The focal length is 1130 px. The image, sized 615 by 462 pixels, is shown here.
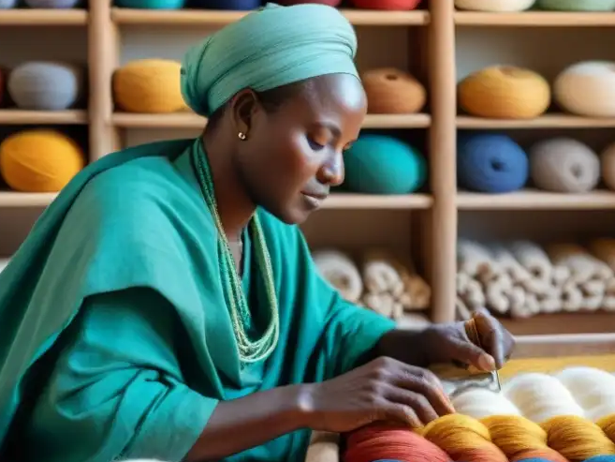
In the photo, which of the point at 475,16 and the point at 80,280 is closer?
the point at 80,280

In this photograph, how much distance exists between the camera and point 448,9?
10.8ft

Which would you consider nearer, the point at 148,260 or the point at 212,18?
the point at 148,260

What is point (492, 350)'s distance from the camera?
5.61 feet

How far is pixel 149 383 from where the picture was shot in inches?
58.8

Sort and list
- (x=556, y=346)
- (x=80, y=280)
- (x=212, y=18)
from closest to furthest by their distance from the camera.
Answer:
(x=80, y=280) < (x=556, y=346) < (x=212, y=18)

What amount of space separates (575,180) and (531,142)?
331 mm

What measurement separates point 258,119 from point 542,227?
2.28 m

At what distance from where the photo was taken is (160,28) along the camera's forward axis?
3618 mm

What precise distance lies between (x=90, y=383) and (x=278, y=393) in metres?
0.25

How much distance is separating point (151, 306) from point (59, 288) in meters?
0.13

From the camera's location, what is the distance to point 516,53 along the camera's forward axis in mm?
3672

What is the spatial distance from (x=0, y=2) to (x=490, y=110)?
1.48m

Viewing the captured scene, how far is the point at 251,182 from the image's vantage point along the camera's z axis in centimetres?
169

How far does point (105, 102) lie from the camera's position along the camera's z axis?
3.31 metres

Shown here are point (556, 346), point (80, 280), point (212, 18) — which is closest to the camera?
point (80, 280)

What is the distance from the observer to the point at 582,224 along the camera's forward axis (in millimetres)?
3756

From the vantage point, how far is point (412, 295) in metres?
3.34

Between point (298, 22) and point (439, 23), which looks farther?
point (439, 23)

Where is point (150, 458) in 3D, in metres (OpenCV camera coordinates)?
(-0.20, 0.29, 1.44)

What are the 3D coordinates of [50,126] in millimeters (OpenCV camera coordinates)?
(-795, -321, 3482)

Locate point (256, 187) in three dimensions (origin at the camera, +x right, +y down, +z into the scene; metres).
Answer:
(-0.08, -0.06, 1.69)

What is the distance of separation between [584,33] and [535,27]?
6.4 inches
